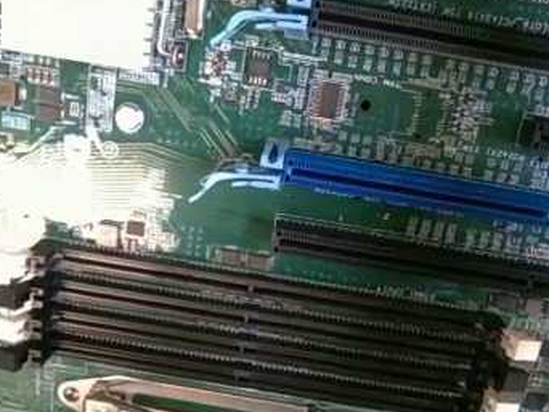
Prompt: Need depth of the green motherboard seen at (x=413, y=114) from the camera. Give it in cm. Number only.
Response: 17.9

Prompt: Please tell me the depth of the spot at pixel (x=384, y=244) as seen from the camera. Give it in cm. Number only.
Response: 17.9

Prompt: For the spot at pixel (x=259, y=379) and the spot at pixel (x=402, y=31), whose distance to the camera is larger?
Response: spot at pixel (x=259, y=379)

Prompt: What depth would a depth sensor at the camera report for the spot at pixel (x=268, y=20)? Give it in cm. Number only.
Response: 16.0

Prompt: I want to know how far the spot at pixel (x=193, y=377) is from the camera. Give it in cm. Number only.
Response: 19.8

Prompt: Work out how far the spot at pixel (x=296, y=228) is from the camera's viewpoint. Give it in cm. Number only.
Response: 17.9

